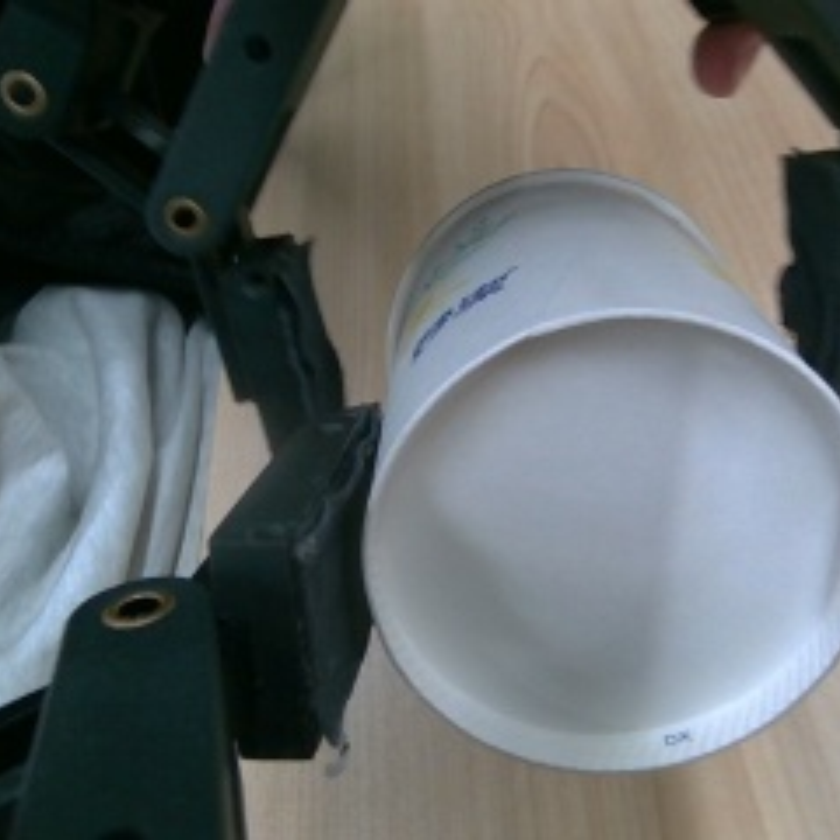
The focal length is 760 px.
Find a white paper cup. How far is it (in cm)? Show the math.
Position in the image: (624, 512)
Edges: (388, 650), (778, 330)
Apparent span = √((778 − 388)² + (650 − 330)²) = 504 px
Actual span ≈ 4.9 cm
Distance = focal length × actual span / apparent span = 760 × 4.9 / 504 = 7.4 cm
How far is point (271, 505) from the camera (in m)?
0.072
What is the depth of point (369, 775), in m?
0.180
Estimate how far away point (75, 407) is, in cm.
23.2
